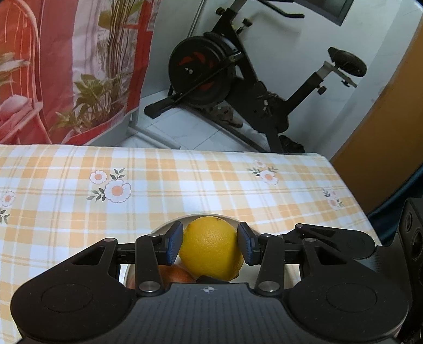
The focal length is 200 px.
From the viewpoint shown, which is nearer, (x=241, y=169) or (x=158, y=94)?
(x=241, y=169)

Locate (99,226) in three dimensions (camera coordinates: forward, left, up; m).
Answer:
(0.217, 0.137, -0.066)

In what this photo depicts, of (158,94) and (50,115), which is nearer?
(50,115)

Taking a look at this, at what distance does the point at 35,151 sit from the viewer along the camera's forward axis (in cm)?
24.7

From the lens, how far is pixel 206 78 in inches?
43.83

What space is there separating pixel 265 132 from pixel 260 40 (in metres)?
0.620

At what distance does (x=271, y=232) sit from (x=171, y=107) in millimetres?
1208

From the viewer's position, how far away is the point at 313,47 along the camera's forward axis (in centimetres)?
95.0

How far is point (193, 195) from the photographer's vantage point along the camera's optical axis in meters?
0.297

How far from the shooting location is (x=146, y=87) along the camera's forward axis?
1265 millimetres

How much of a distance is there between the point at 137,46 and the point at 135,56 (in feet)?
0.136

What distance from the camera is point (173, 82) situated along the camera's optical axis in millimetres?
1253

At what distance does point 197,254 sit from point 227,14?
3.838 feet

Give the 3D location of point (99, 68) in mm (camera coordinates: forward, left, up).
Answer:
(521, 357, 338)

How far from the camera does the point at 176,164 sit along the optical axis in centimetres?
32.9

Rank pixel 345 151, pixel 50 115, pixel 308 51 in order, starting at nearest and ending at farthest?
pixel 50 115 < pixel 345 151 < pixel 308 51

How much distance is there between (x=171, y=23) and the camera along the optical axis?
40.04 inches

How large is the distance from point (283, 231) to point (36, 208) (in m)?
0.368

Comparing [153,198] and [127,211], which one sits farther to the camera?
[153,198]

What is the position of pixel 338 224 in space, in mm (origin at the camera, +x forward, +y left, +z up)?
(351, -263, -106)

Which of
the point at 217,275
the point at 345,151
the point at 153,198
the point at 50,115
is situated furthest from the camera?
the point at 345,151

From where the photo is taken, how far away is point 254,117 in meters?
1.141

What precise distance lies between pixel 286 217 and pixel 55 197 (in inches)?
14.14
